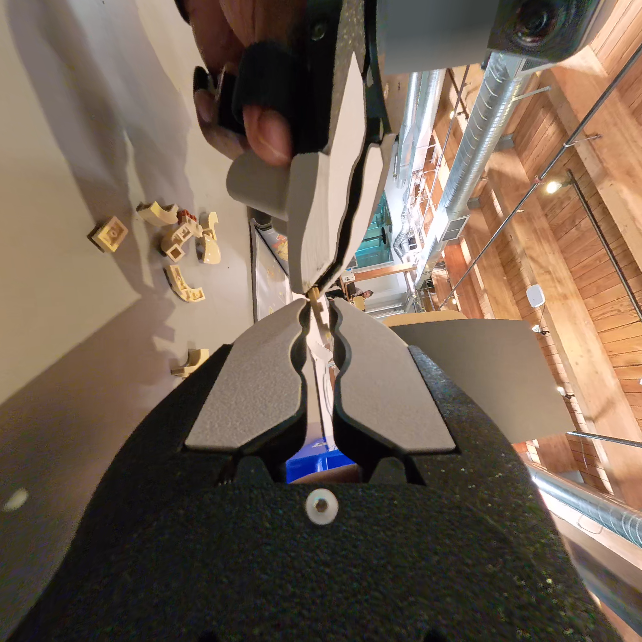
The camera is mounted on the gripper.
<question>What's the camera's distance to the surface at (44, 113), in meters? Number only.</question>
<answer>0.102</answer>
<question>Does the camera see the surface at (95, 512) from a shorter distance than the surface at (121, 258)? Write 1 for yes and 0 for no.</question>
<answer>1</answer>
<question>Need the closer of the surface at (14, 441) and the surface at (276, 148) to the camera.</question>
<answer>surface at (14, 441)</answer>
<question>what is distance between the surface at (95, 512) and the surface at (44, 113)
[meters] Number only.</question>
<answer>0.140</answer>
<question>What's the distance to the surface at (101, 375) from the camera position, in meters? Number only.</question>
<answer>0.105</answer>
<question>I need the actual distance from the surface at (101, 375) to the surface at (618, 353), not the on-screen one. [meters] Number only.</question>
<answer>4.086</answer>
